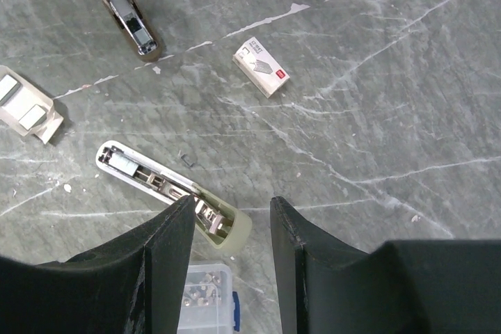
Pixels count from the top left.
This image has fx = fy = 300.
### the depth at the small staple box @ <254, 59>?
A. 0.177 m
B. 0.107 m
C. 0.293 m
C

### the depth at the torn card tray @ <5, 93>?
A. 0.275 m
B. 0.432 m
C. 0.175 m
A

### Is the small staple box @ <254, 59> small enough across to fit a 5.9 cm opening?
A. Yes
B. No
A

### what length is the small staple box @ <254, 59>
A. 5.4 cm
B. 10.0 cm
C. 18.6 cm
A

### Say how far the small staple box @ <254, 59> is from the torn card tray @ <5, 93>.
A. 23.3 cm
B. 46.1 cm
A

